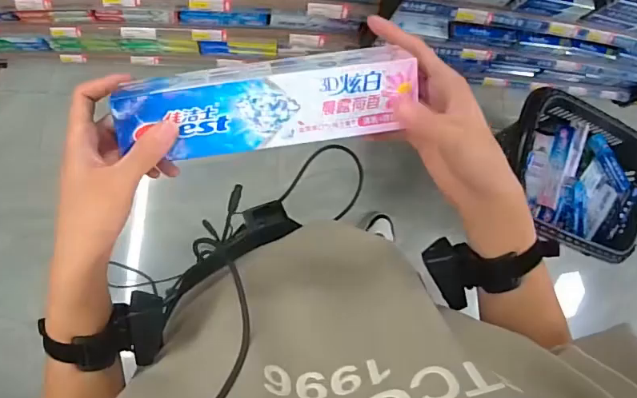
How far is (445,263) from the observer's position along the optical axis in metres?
0.443

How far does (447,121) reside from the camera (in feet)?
1.166

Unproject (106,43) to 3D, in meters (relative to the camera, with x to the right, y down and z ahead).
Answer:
(-0.599, -0.441, 1.264)

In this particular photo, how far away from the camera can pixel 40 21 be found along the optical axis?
1.082m

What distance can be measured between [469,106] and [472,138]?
30 millimetres

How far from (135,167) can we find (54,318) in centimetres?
14.6

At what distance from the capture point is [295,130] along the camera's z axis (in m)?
0.366

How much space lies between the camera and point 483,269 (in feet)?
1.411

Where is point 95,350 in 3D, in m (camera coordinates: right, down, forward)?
(-0.179, 0.133, 0.370)

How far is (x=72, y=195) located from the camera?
336 millimetres

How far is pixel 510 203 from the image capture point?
1.297 ft

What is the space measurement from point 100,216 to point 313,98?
0.590 feet

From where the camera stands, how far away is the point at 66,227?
0.337 meters

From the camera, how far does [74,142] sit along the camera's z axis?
336mm

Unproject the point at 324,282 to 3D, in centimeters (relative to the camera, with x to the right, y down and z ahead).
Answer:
(0.7, 8.1, 47.6)
